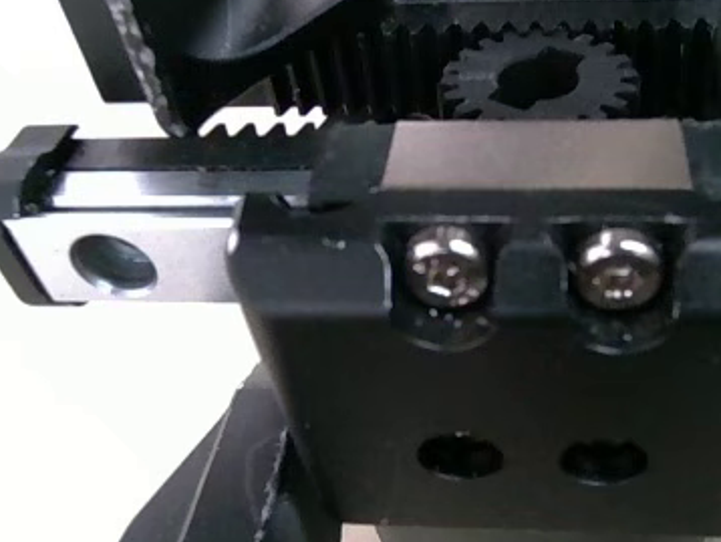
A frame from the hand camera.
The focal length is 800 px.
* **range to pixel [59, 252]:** 65 millimeters
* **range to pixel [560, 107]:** 62 millimeters
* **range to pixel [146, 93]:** 66 millimeters
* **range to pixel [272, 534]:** 63 millimeters
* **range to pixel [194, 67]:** 67 millimeters
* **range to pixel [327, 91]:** 74 millimeters
